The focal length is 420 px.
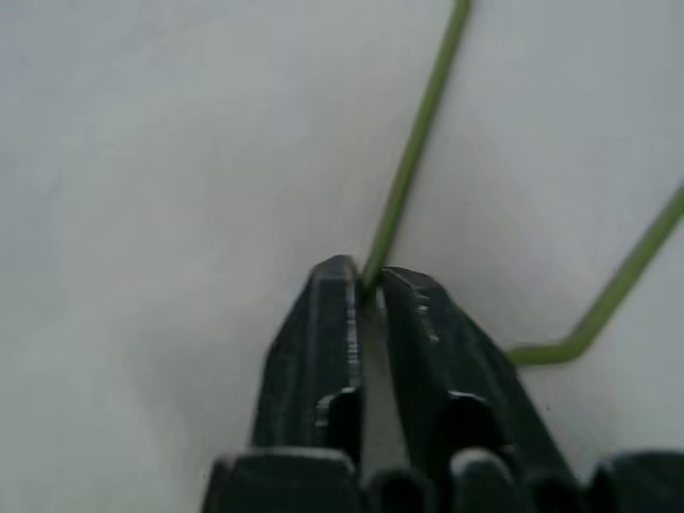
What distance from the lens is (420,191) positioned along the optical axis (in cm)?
10.9

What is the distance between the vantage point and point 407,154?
0.112m

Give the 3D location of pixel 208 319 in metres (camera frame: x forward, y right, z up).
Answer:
(0.099, -0.030, -0.015)

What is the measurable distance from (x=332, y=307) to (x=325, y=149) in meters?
0.055

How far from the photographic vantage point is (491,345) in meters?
0.070

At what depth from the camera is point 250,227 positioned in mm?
107

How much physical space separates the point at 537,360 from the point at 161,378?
83 mm

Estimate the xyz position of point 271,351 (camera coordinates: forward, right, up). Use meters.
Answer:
(0.070, -0.010, -0.016)

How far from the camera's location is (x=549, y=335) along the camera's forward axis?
3.79 inches

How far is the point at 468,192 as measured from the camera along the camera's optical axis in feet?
0.357

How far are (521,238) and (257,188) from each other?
6.8 cm

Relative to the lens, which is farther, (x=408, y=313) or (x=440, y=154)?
(x=440, y=154)

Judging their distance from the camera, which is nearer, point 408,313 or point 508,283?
point 408,313

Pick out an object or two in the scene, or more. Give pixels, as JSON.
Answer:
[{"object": "olive-green wire hanger", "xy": [418, 134]}]

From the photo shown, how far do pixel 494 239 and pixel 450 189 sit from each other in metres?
0.017

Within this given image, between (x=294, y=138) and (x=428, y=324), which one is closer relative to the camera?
(x=428, y=324)

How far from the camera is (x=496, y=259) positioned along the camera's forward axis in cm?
10.2

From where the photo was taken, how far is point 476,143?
0.364ft
